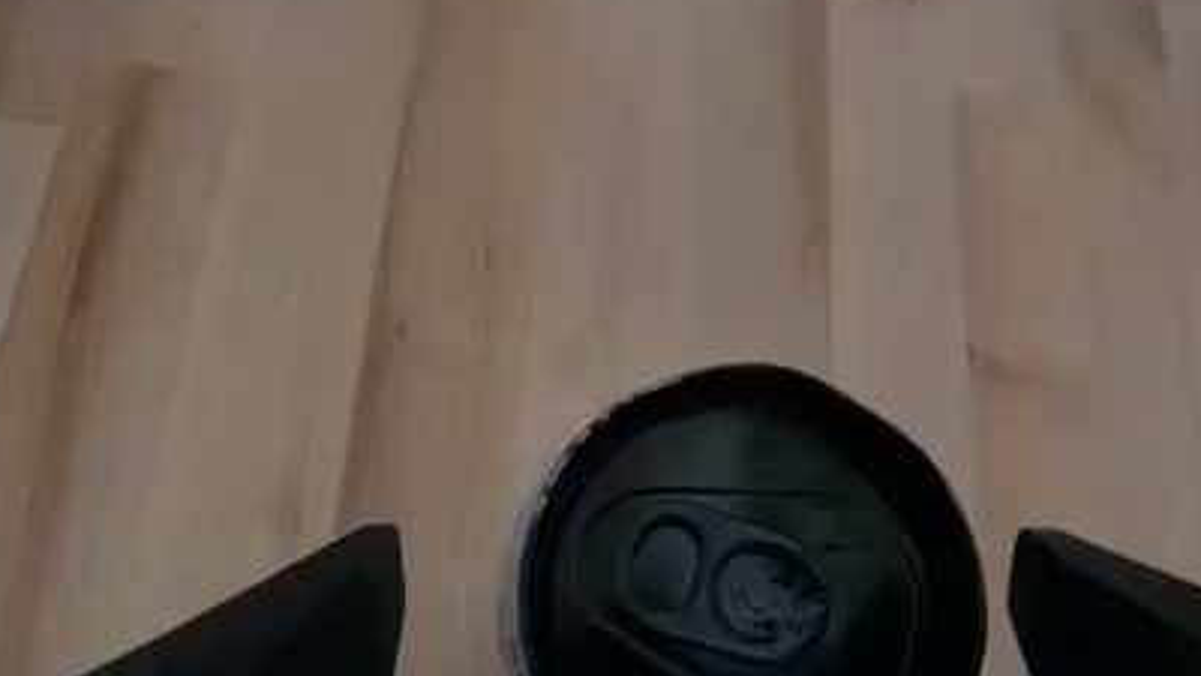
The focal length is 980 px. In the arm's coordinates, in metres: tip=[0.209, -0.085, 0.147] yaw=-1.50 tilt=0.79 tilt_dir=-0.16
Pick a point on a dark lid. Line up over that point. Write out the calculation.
Dark lid: at (749, 629)
Where the gripper would land: (725, 585)
Offset right in the image ≈ 0.003 m
Offset up in the image ≈ -0.005 m
Image right, in the arm's axes = (cos(yaw), sin(yaw)) = (cos(-1.50), sin(-1.50)) = (0.071, -0.997)
Image up, in the arm's axes = (-sin(yaw), cos(yaw)) = (0.997, 0.071)
Move = offset right × image right + offset up × image up = 0.003 × (0.071, -0.997) + (-0.005) × (0.997, 0.071) = (-0.005, -0.003) m
Goal = tip + move = (0.209, -0.085) + (-0.005, -0.003) = (0.204, -0.088) m
Distance to move = √((-0.005)² + (-0.003)²) = 0.006 m
Lined up before the move (within 0.02 m)? 0.006 < 0.02, so yes
